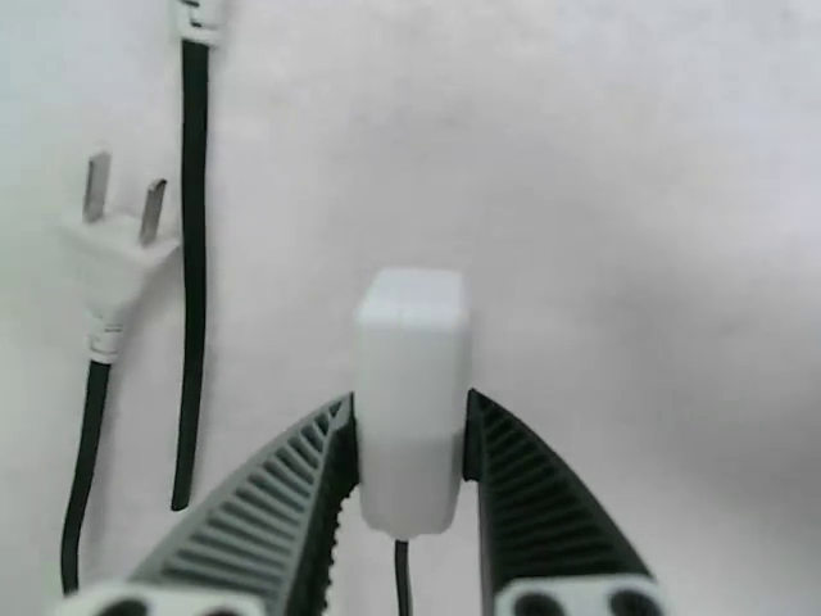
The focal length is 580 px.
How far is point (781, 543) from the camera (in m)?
0.186
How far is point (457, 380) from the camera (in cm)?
10.8
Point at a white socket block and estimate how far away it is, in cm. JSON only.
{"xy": [412, 385], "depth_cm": 10.9}
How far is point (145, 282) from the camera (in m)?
0.133
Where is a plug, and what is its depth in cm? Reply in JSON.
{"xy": [116, 250], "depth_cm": 12.8}
